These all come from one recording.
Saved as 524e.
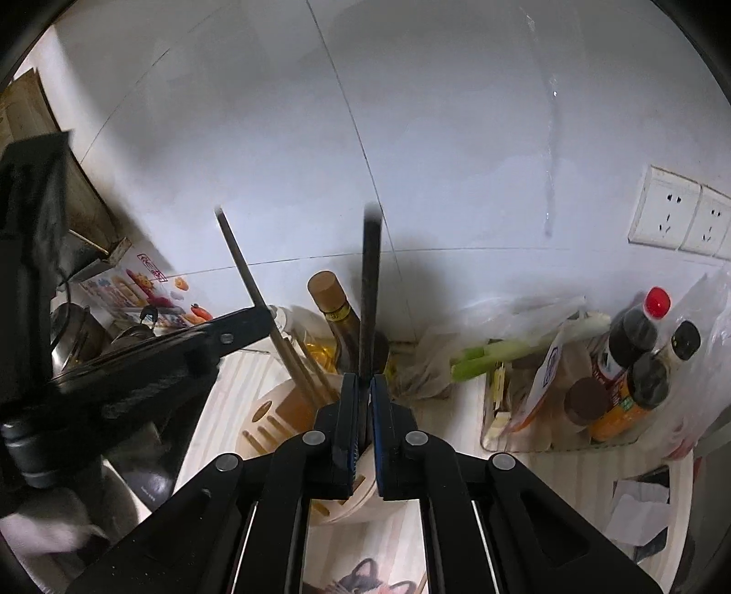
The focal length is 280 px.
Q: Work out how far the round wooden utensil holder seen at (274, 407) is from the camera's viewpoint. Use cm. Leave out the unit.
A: 24.8
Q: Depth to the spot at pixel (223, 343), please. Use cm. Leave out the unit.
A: 12.0
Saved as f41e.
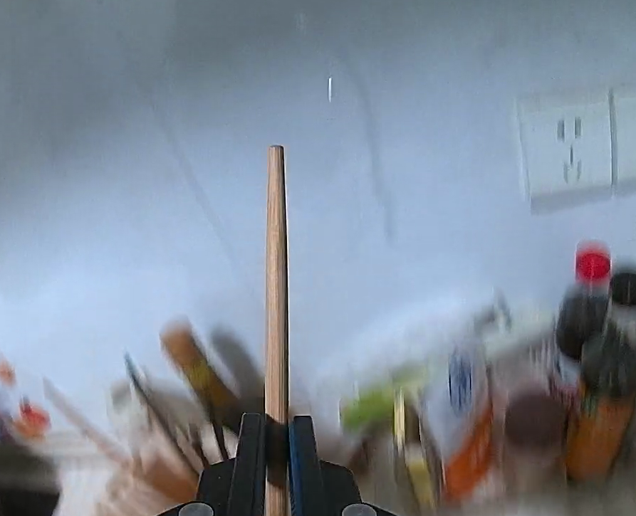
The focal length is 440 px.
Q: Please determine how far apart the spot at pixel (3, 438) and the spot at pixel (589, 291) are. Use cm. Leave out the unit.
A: 89.7
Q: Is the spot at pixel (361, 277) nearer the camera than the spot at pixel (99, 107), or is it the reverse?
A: spot at pixel (99, 107)
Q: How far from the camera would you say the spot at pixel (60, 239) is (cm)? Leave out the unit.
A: 37.0
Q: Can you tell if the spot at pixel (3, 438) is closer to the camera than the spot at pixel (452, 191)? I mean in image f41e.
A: nope
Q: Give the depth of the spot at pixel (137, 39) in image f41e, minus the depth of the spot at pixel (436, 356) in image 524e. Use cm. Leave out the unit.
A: -10.7
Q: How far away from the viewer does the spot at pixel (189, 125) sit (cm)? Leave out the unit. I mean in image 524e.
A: 19.3
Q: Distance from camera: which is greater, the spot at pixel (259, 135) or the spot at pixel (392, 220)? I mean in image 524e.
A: spot at pixel (392, 220)
